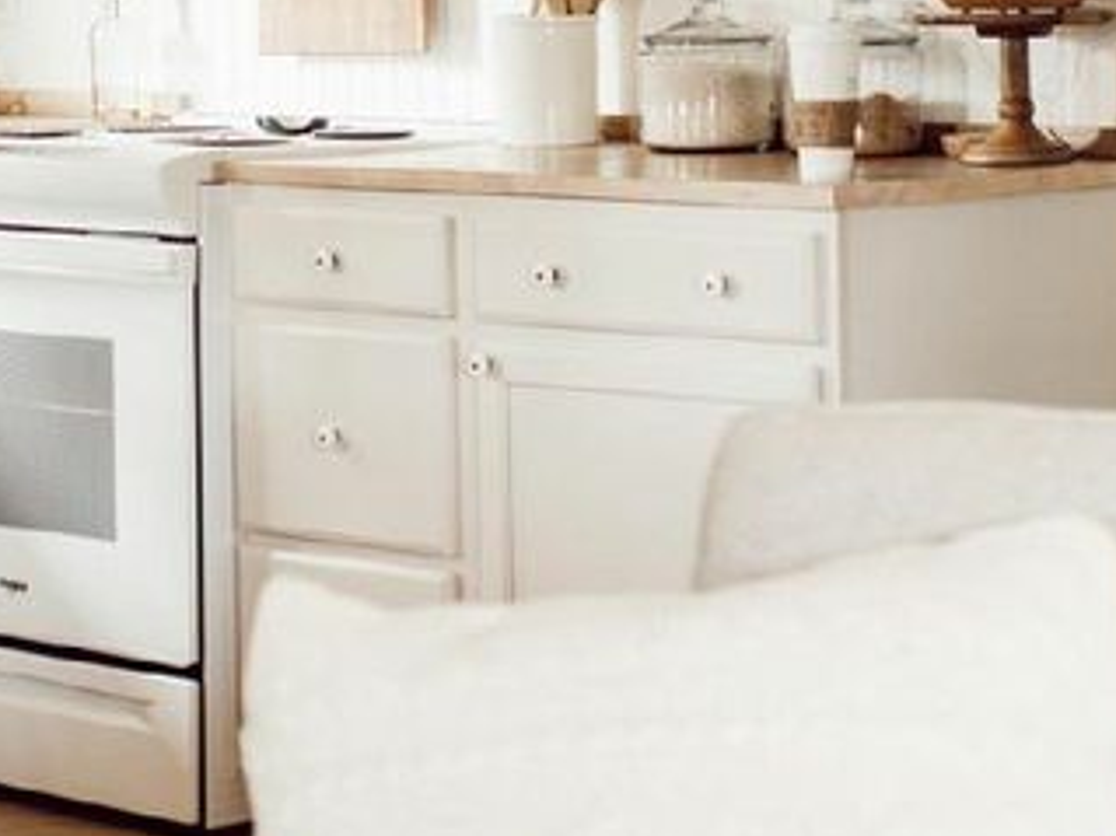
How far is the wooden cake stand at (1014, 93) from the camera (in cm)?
515.6
